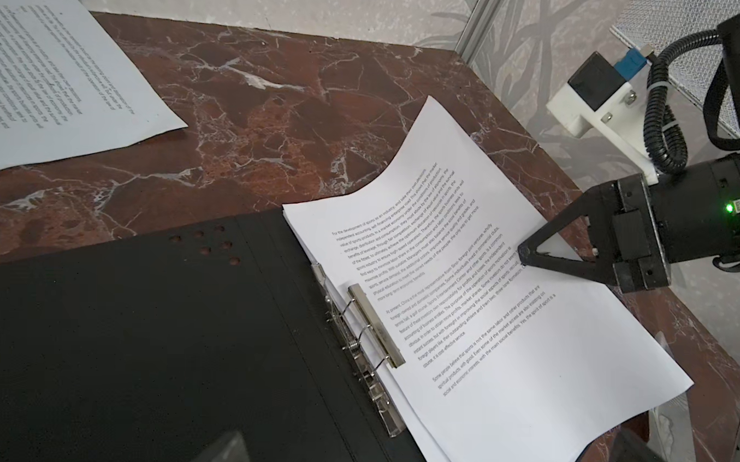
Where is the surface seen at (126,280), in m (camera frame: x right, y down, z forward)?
(-0.156, 0.031, 0.268)

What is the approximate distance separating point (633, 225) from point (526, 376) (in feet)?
0.506

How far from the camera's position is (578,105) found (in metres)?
0.235

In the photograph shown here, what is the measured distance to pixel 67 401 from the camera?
22.0cm

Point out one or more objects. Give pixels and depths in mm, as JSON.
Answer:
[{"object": "metal clip", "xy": [376, 325], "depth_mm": 274}]

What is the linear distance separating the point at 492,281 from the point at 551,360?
0.078 meters

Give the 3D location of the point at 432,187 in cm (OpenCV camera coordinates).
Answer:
(6.3, -4.0, 35.6)

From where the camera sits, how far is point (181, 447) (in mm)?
220

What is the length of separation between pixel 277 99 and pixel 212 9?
16.1 cm

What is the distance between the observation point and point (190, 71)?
1.370ft

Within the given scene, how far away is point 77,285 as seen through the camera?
10.14 inches

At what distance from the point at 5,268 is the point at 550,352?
371 mm

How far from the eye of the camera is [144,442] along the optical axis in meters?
0.217

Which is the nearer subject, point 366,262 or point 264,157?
point 366,262

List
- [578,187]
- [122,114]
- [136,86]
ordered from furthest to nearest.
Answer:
[578,187]
[136,86]
[122,114]

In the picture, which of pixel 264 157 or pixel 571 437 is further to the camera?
pixel 264 157

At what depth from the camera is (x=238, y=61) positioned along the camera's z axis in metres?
0.454

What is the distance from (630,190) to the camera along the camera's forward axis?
19.5 cm
